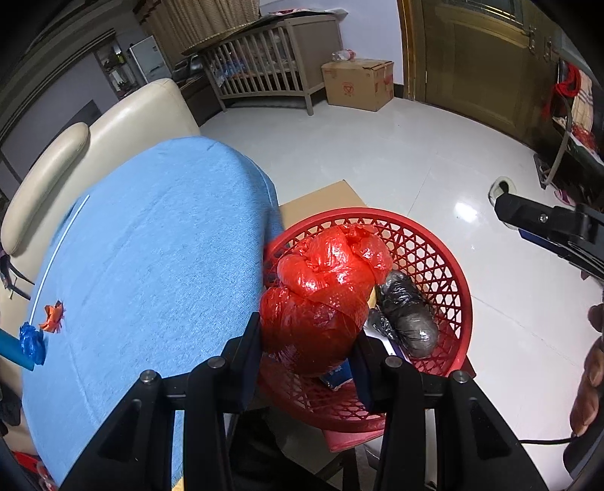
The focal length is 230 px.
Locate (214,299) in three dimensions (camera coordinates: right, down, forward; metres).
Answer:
(-0.076, 0.035, 0.192)

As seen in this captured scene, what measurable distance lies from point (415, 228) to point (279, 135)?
1.58 metres

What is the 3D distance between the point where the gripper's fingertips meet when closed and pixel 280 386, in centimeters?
10.9

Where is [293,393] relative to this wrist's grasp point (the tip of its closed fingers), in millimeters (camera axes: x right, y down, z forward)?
(-8, 94, 67)

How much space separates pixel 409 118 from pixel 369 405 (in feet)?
6.17

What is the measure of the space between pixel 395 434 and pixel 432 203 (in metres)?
1.11

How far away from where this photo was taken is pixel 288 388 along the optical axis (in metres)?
0.20

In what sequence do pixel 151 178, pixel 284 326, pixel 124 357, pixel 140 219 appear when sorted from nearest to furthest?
pixel 284 326 < pixel 124 357 < pixel 140 219 < pixel 151 178

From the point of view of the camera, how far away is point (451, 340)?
0.20 meters

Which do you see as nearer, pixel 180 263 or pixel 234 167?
pixel 180 263

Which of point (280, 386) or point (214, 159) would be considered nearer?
point (280, 386)

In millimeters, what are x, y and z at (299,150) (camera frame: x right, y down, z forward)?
(-12, -682, 1348)

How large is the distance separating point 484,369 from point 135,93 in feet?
5.06

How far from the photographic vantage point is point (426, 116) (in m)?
1.36

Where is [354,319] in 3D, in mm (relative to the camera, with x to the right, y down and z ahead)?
(22, 25, 92)

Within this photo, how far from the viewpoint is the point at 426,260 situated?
26.5 centimetres

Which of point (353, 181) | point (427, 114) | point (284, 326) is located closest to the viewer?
point (284, 326)

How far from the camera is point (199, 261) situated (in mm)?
218

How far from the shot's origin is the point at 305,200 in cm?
46.4

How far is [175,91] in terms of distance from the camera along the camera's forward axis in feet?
1.95

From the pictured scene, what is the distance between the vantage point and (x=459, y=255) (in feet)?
2.56

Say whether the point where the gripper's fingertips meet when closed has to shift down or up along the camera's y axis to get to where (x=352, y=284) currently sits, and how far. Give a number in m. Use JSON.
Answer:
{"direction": "up", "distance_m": 0.024}

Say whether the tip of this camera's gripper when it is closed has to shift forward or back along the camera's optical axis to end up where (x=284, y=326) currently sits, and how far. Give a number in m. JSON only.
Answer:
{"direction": "back", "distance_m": 0.038}

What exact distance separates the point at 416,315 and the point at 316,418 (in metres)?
0.15

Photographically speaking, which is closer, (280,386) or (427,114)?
(280,386)

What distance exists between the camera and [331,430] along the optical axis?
6.14 inches

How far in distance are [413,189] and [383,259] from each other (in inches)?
42.84
